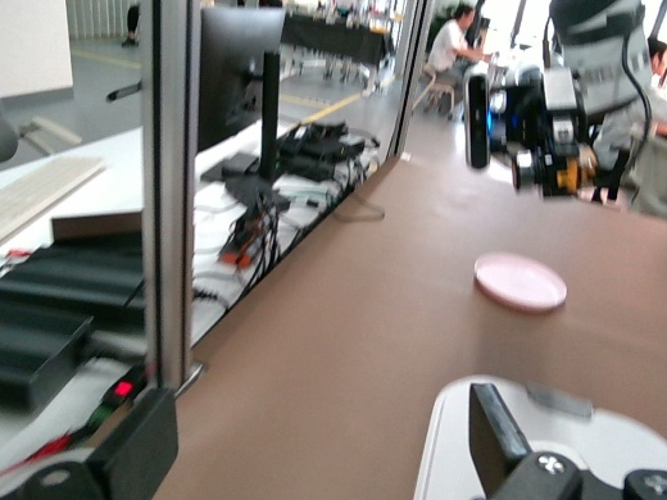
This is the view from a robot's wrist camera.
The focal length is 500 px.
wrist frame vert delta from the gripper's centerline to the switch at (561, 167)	up by 7.4 centimeters
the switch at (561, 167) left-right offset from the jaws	right by 21.5 centimeters
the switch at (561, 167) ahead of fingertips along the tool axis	34.3 centimeters
